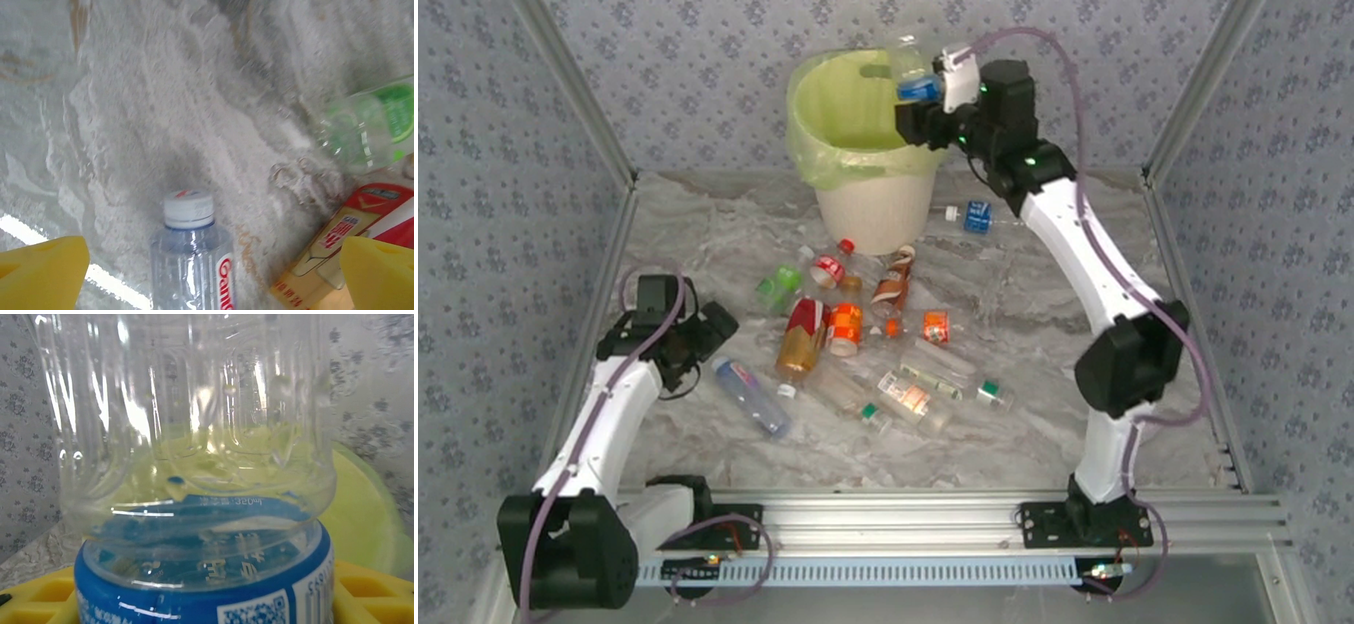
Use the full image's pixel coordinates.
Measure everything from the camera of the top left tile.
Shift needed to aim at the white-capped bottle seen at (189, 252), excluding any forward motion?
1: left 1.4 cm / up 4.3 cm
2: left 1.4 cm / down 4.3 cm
2
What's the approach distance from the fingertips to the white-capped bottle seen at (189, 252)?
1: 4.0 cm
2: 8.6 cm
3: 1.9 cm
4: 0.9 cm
1
